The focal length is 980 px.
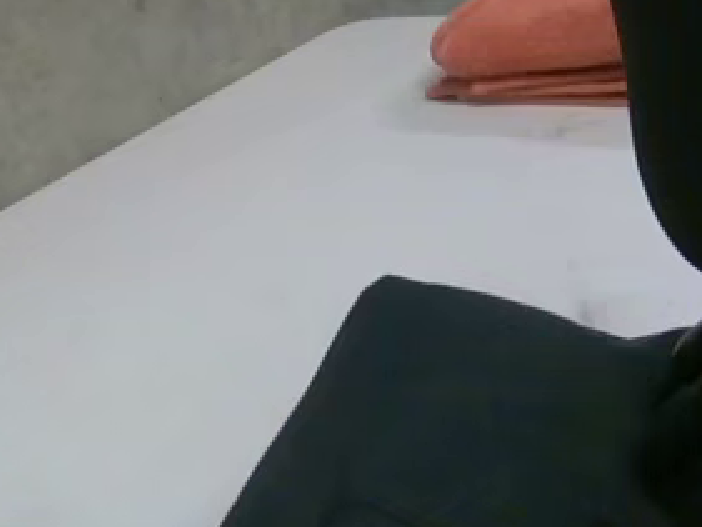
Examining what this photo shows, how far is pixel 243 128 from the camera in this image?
77.6 centimetres

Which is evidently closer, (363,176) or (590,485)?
(590,485)

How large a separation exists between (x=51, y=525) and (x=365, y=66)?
54.3 cm

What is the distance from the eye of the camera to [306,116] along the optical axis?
2.511 feet

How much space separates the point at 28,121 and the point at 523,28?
395 millimetres

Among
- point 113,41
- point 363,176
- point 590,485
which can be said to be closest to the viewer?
point 590,485

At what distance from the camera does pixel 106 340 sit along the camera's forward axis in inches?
20.43

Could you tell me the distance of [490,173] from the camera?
1.918ft

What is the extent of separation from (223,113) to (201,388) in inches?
16.70

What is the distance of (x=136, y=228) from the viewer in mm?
649

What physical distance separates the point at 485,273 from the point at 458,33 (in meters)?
0.249

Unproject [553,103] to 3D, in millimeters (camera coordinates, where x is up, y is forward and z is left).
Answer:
(105, 650, -129)

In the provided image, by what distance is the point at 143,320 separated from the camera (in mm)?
529

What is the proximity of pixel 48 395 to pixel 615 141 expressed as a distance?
343 mm

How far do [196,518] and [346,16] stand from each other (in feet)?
2.394

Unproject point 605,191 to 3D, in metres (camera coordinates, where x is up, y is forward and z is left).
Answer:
(0.039, 0.532, -0.131)

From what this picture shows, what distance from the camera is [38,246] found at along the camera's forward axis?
2.194 feet

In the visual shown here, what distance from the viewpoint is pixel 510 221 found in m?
0.527

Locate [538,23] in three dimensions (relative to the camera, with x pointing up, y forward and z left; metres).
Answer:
(0.154, 0.636, -0.119)

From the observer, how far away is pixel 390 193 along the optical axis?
1.952ft

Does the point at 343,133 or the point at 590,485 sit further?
the point at 343,133

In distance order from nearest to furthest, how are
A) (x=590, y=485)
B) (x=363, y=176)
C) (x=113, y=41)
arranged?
1. (x=590, y=485)
2. (x=363, y=176)
3. (x=113, y=41)
